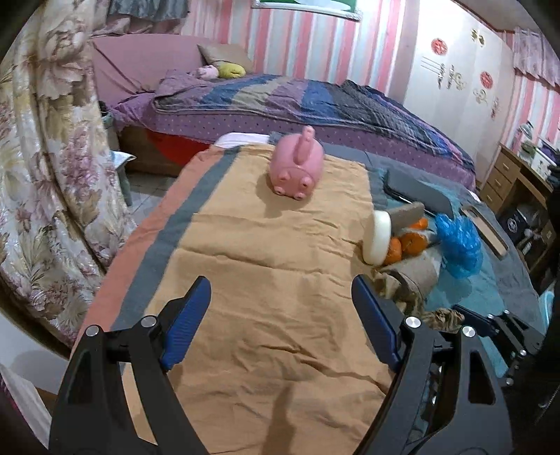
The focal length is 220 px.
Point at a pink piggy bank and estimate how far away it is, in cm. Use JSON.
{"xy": [298, 168], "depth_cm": 26.4}
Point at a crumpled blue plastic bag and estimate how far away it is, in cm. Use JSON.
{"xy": [460, 245], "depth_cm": 19.1}
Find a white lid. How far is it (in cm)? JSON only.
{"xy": [378, 238], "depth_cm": 20.0}
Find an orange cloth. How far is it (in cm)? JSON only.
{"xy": [266, 252], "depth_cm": 21.9}
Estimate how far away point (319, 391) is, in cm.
12.1
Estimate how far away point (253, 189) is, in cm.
29.9
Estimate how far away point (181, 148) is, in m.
0.975
